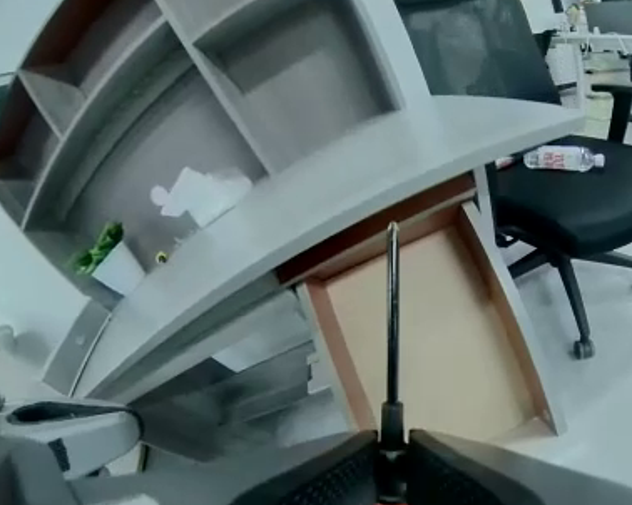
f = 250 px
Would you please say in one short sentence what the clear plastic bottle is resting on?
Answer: The bottle is on the seat of the black office chair.
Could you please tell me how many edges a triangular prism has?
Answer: Nine edges
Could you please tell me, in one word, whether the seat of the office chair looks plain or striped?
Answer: Plain
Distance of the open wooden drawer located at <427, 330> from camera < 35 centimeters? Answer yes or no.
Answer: yes
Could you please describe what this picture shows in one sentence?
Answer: A tilted, wide-angle view shows a grey desk with shelves and an open, empty drawer, with a gripper at the bottom edge and a black office chair to the right.
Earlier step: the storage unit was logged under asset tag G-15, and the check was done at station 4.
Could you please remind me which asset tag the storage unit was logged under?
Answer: Asset tag G-15
